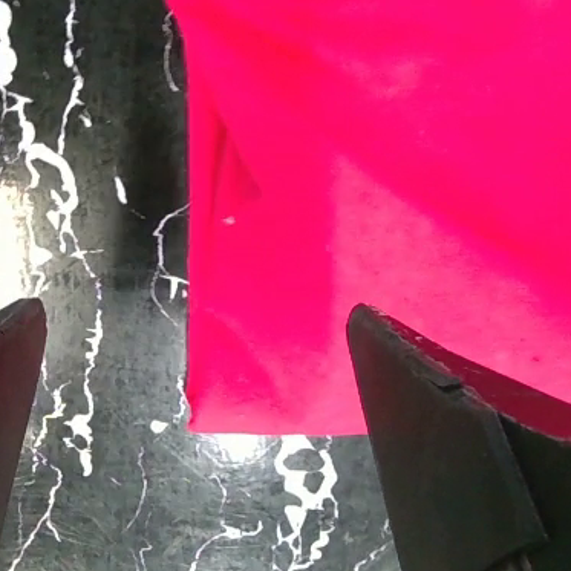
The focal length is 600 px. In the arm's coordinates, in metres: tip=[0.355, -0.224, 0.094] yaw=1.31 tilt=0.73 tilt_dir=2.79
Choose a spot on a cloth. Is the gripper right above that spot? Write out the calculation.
Cloth: at (438, 58)
Where the gripper would land: (181, 266)
Gap right in the picture ≈ 0.089 m
Gap up in the picture ≈ 0.077 m
Picture right, in the arm's axes = (cos(yaw), sin(yaw)) = (cos(1.31), sin(1.31)) = (0.258, 0.966)
Picture up, in the arm's axes = (-sin(yaw), cos(yaw)) = (-0.966, 0.258)
Move = gap right * picture right + gap up * picture up = 0.089 * (0.258, 0.966) + 0.077 * (-0.966, 0.258) = (-0.051, 0.106) m
New position = tip + move = (0.355, -0.224) + (-0.051, 0.106) = (0.304, -0.118) m
Length of the move = sqrt((-0.051)^2 + 0.106^2) = 0.118 m
Lined up (within 0.02 m)? 0.118 >= 0.02, so no
